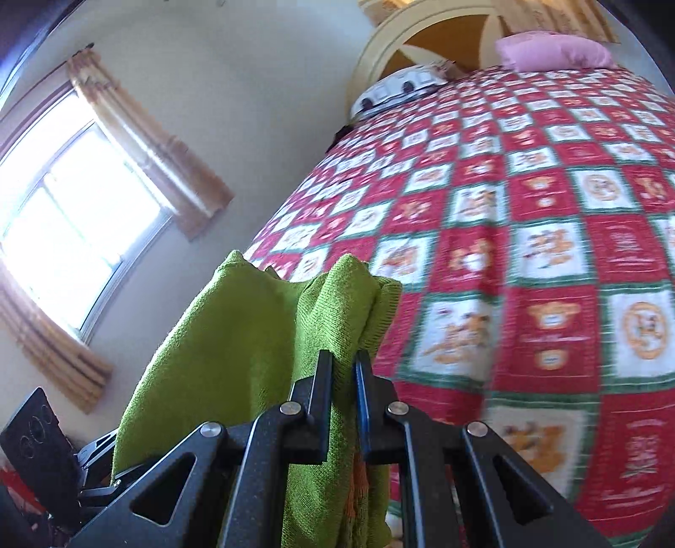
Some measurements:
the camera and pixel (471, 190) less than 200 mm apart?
no
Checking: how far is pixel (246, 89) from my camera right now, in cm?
150.3 cm
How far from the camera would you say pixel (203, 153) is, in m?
1.347 m
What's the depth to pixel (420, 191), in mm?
378 mm
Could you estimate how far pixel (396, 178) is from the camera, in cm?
46.1 cm
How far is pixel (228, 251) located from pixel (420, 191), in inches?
55.3 in
